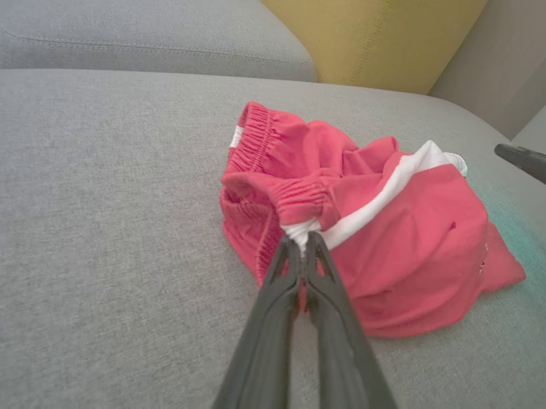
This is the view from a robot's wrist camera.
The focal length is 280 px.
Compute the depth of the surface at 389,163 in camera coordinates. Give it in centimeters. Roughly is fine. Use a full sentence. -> The camera is separated from the surface at 389,163 by 18 cm.
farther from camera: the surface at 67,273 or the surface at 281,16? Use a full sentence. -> Comparing the surface at 67,273 with the surface at 281,16, the object at greater depth is the surface at 281,16.
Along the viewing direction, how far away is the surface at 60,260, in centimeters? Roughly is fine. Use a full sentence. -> The depth of the surface at 60,260 is 15 cm.
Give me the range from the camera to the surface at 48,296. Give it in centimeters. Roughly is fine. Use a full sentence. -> The surface at 48,296 appears at a camera distance of 14 cm.
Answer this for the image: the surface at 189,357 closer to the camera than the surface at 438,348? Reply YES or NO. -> YES.
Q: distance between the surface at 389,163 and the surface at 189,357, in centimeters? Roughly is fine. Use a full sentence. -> A straight line from the surface at 389,163 to the surface at 189,357 would be 16 cm long.
